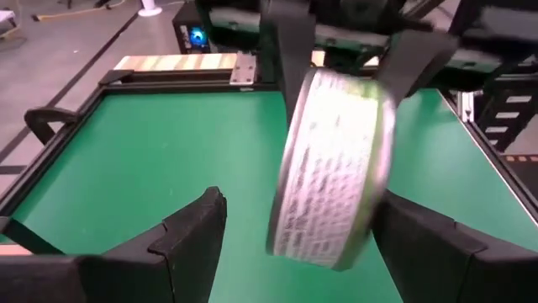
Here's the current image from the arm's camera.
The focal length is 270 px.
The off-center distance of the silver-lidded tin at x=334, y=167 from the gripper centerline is 11 millimeters right.
